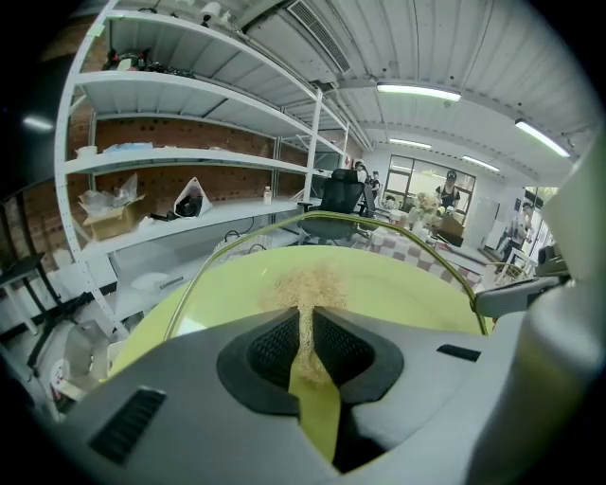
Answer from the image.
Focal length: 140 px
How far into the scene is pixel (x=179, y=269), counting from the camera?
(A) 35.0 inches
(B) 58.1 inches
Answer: (A) 35.0 inches
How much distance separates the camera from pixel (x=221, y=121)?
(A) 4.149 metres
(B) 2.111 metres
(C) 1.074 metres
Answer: (C) 1.074 metres
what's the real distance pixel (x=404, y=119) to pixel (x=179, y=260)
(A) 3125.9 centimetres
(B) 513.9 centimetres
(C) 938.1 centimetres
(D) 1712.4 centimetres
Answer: (B) 513.9 centimetres
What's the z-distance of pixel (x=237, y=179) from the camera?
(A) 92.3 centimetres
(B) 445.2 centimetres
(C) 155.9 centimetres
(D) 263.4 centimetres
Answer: (C) 155.9 centimetres
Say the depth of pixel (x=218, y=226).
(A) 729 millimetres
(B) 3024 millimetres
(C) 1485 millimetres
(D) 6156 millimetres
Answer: (C) 1485 millimetres
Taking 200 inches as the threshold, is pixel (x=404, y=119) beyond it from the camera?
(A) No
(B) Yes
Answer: (A) No
